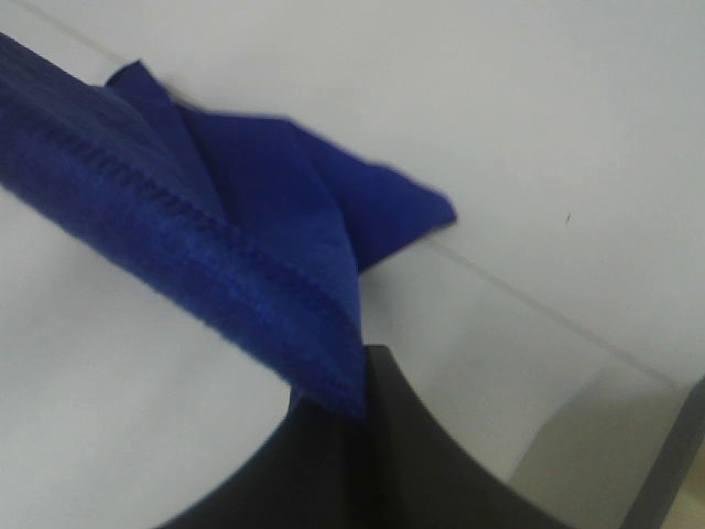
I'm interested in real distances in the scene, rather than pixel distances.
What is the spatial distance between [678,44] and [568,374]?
1.213ft

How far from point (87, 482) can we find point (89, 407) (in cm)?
5.1

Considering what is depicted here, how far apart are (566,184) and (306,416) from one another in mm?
474

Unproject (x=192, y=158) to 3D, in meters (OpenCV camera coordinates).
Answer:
(-0.135, -0.073, 0.463)

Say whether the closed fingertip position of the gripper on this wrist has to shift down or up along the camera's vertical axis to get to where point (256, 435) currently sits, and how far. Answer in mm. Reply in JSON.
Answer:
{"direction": "down", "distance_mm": 111}

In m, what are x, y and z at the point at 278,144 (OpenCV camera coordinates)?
(-0.066, -0.089, 0.485)

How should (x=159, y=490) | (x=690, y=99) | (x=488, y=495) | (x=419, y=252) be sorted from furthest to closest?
1. (x=690, y=99)
2. (x=419, y=252)
3. (x=159, y=490)
4. (x=488, y=495)

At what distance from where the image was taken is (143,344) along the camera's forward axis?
42.6cm

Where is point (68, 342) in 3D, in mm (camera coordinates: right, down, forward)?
(-215, 73, 421)

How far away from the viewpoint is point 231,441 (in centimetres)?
41.1

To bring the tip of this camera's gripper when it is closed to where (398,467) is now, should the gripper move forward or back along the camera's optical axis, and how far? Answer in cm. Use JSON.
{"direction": "back", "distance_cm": 4.6}

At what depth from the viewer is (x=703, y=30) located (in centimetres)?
58.3

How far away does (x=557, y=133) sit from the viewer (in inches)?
20.66

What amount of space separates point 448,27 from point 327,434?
53.9 centimetres

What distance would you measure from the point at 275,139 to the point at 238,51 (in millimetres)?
100

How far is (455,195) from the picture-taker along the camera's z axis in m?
0.49

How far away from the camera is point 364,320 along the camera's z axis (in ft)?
1.48

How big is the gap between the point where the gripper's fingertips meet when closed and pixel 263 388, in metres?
0.32

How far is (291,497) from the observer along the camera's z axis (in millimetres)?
66

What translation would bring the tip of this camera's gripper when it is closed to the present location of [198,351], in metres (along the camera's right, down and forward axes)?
(-0.119, 0.050, 0.308)

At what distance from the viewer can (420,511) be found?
62mm

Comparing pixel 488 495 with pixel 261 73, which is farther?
pixel 261 73

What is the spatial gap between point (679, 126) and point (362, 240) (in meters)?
0.34

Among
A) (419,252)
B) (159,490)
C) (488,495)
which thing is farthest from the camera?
(419,252)

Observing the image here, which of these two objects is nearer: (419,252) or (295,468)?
(295,468)

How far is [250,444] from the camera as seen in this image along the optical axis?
412 mm

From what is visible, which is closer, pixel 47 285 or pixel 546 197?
pixel 47 285
